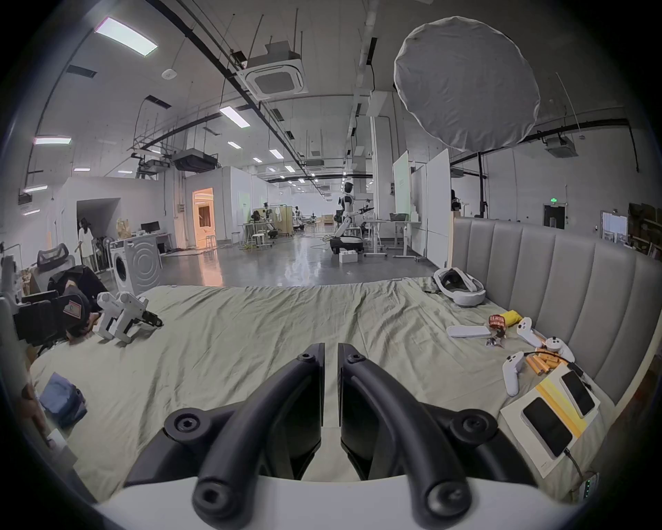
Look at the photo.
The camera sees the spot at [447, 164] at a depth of 2.1m.
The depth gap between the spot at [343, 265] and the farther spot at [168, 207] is 1.9m.
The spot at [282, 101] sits 4.9m from the camera.
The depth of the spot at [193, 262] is 4.3m.
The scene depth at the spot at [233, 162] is 6.5m.
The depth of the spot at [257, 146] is 6.3m.
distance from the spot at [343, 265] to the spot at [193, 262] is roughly 3.9m
